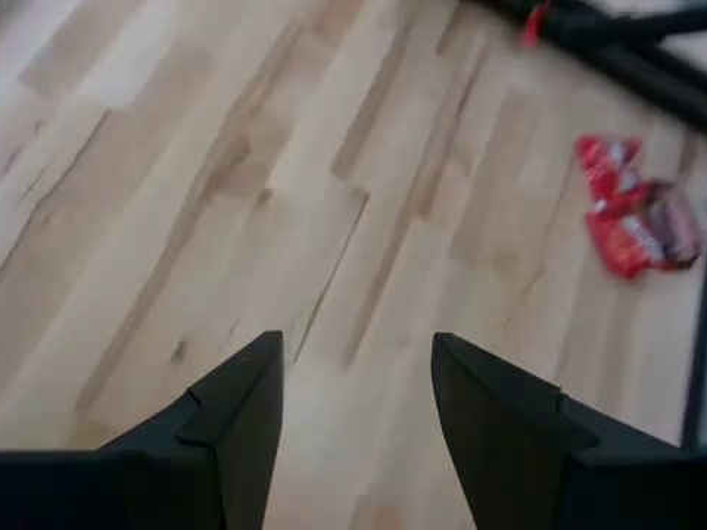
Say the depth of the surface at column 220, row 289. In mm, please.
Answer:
374mm from the camera.
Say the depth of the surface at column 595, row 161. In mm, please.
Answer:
524mm from the camera.
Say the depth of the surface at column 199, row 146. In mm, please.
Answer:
400mm from the camera.
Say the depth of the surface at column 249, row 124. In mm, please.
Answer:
420mm from the camera.
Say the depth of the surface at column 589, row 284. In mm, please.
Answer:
485mm from the camera.
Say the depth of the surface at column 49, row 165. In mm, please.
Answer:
358mm from the camera.
